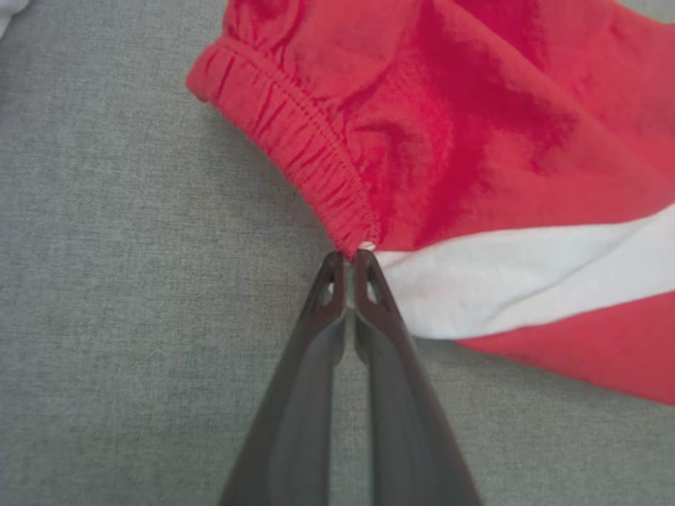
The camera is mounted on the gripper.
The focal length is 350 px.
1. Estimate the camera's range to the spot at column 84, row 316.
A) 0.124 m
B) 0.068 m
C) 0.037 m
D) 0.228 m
A
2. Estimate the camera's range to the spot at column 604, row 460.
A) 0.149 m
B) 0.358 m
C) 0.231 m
A
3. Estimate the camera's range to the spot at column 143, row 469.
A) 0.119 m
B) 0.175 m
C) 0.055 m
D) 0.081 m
A
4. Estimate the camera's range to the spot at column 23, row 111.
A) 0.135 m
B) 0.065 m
A
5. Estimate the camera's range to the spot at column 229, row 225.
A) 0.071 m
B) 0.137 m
B
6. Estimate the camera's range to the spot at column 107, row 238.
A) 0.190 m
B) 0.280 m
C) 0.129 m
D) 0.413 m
C
